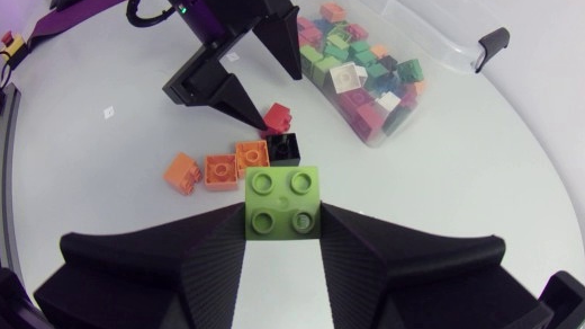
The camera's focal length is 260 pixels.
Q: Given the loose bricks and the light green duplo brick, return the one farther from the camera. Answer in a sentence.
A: Between the loose bricks and the light green duplo brick, the one lying at greater depth is the loose bricks.
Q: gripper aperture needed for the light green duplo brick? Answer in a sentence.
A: The light green duplo brick has a width of 1.1 inches.
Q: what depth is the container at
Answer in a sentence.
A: The distance between the lens and the container is 5.5 inches.
